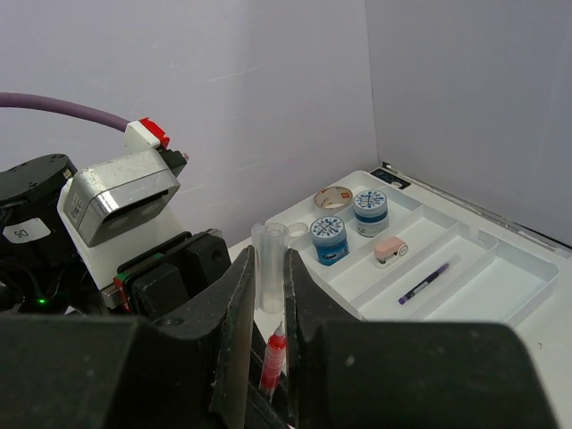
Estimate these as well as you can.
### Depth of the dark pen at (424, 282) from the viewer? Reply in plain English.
Looking through the camera, the dark pen at (424, 282) is about 568 mm away.

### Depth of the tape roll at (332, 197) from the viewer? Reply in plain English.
Looking through the camera, the tape roll at (332, 197) is about 771 mm away.

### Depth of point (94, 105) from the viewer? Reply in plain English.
Looking through the camera, point (94, 105) is about 567 mm away.

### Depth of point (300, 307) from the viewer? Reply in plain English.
Looking through the camera, point (300, 307) is about 87 mm away.

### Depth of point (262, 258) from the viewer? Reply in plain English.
Looking through the camera, point (262, 258) is about 141 mm away.

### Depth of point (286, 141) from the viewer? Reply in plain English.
Looking through the camera, point (286, 141) is about 772 mm away.

